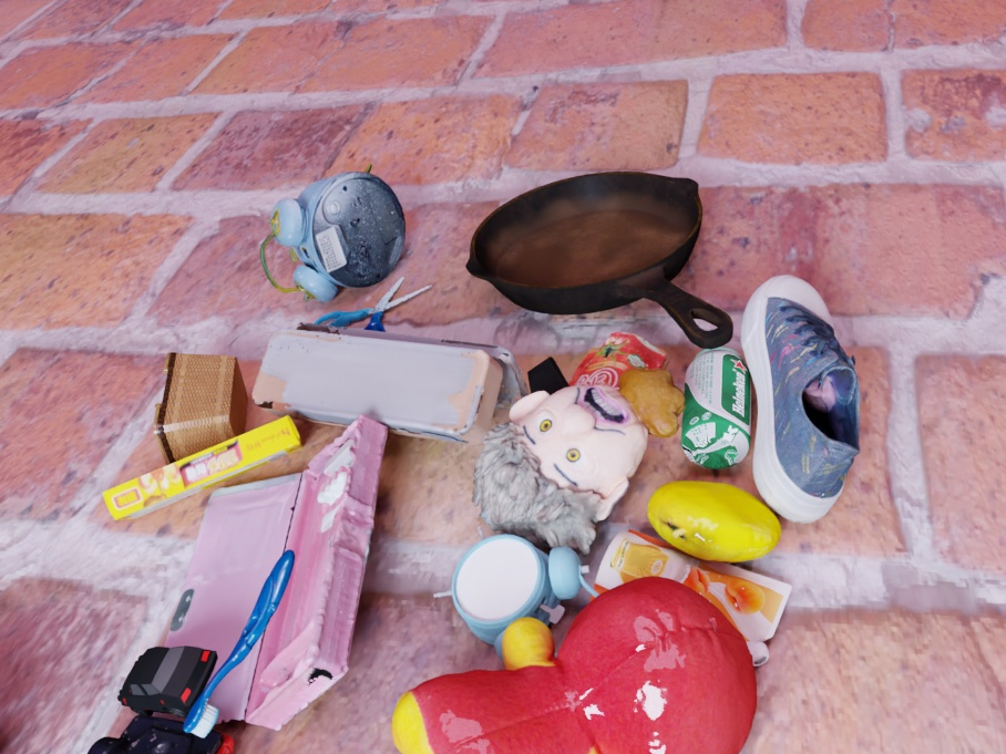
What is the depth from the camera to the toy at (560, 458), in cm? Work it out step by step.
Edges: (475, 465), (640, 465)
Real size parallel to the image plane ≈ 11.9 cm
Apparent size = 640 - 475 = 165 px
Focal length ≈ 1020 px
Depth = focal length * real size / apparent size = 1020 * 11.9 / 165 = 73.6 cm
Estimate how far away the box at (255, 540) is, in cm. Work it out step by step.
Edges: (334, 440), (280, 729)
Real size parallel to the image plane ≈ 21.5 cm
Apparent size = sqrt((334 - 280)^2 + (729 - 440)^2) = 294 px
Depth = focal length * real size / apparent size = 1020 * 21.5 / 294 = 74.6 cm
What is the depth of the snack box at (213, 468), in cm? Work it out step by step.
Edges: (108, 509), (298, 430)
Real size parallel to the image plane ≈ 16.8 cm
Apparent size = sqrt((298 - 108)^2 + (509 - 430)^2) = 206 px
Depth = focal length * real size / apparent size = 1020 * 16.8 / 206 = 83.2 cm
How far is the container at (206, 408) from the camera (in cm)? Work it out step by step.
Edges: (172, 352), (172, 462)
Real size parallel to the image plane ≈ 9.7 cm
Apparent size = 462 - 352 = 110 px
Depth = focal length * real size / apparent size = 1020 * 9.7 / 110 = 89.9 cm
